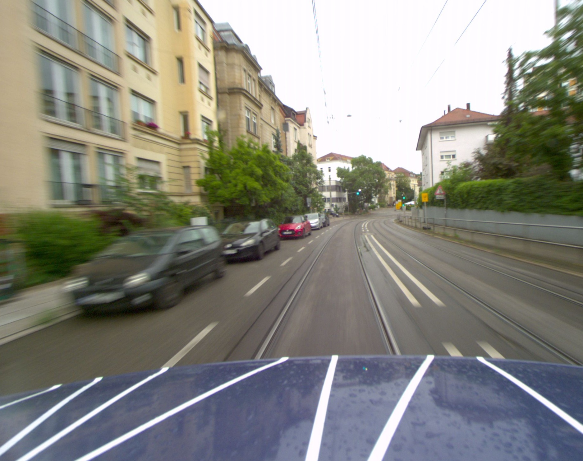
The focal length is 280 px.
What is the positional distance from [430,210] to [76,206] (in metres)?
25.8

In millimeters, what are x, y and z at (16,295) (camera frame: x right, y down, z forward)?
(-5488, 1281, 6855)

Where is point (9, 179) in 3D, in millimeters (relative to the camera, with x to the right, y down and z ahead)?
(-8687, -1661, 10394)

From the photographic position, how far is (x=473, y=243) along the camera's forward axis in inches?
430

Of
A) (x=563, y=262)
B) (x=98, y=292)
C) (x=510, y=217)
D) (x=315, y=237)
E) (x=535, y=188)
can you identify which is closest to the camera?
(x=98, y=292)

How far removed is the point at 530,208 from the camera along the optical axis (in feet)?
34.2

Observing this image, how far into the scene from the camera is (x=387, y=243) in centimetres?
1338

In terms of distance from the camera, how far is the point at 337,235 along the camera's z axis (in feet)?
61.1

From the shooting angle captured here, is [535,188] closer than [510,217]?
Yes

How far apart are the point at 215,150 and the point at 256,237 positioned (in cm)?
1311

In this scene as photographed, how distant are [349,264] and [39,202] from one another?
32.9ft

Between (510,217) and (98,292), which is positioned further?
(510,217)

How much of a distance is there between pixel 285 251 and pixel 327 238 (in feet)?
16.5

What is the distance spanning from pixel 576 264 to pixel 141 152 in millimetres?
18408

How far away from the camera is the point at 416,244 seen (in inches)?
487

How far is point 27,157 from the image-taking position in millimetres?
10187

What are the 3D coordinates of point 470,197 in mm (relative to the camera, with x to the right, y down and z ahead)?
(11149, -2035, 15890)

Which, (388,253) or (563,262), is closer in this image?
(563,262)

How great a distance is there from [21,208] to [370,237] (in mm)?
14585

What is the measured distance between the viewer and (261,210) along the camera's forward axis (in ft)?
85.9

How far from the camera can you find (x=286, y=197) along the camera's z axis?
2851 centimetres

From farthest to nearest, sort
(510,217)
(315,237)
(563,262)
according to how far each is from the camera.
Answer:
1. (315,237)
2. (510,217)
3. (563,262)

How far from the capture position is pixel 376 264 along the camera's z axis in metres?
8.44
